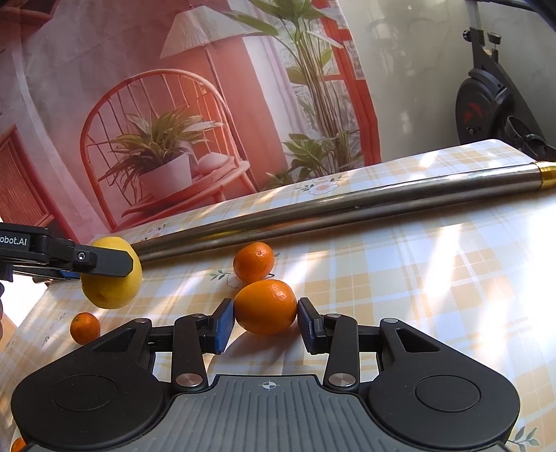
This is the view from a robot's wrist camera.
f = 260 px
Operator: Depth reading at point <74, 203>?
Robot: 552 millimeters
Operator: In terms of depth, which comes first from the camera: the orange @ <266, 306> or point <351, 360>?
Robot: Point <351, 360>
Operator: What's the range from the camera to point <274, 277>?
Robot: 216 millimeters
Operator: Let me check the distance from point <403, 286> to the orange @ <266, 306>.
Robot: 97 millimeters
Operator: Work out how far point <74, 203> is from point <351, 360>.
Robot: 738 millimeters
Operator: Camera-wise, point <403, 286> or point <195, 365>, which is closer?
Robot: Point <195, 365>
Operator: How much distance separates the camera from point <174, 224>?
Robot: 412 millimeters
